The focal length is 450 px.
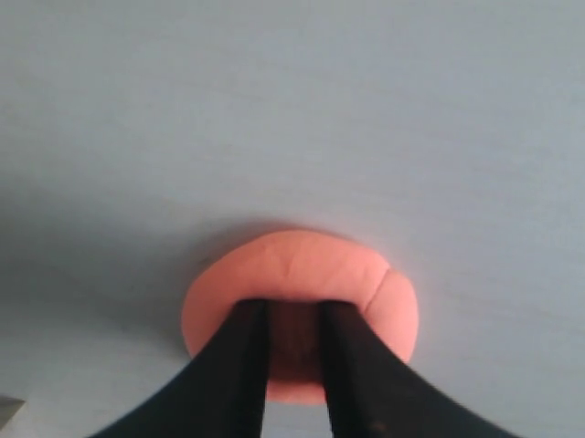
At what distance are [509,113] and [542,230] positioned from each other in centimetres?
3.1

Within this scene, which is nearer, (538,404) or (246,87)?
(246,87)

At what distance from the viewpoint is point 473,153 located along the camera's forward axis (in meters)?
0.108

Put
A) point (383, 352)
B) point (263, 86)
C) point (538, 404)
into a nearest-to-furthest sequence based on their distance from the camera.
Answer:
point (383, 352) → point (263, 86) → point (538, 404)

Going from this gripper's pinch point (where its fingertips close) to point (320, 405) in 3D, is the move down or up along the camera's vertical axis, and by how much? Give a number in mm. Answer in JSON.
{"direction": "down", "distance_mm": 24}

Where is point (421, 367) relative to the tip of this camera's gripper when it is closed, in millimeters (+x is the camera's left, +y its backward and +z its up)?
(-34, -5, -12)

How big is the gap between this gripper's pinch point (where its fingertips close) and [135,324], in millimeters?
45

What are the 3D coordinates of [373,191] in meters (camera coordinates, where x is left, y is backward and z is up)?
(-0.020, -0.112, 0.002)

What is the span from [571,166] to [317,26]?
68mm

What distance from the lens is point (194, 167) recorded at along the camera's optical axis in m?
0.112

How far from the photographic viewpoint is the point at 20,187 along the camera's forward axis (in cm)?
11.6

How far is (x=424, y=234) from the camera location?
0.114 metres

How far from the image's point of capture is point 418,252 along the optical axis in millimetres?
115

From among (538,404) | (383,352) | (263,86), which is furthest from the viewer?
(538,404)

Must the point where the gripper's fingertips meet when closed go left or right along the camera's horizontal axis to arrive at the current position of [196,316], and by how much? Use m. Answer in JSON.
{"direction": "left", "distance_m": 0.025}

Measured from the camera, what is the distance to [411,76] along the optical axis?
10.4 cm

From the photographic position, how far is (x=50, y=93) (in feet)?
0.357

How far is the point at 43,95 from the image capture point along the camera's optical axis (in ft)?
0.357

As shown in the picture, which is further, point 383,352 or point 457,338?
point 457,338

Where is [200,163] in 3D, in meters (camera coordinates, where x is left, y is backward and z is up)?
(0.022, -0.112, 0.009)

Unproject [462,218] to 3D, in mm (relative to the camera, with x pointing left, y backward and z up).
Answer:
(-42, -113, -4)

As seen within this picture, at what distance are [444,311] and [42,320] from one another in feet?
0.362

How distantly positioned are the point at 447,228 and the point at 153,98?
0.079m

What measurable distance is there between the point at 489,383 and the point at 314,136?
0.084 metres

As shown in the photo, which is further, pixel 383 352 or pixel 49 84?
pixel 49 84

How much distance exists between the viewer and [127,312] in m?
0.125

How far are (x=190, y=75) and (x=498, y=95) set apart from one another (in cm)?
7.1
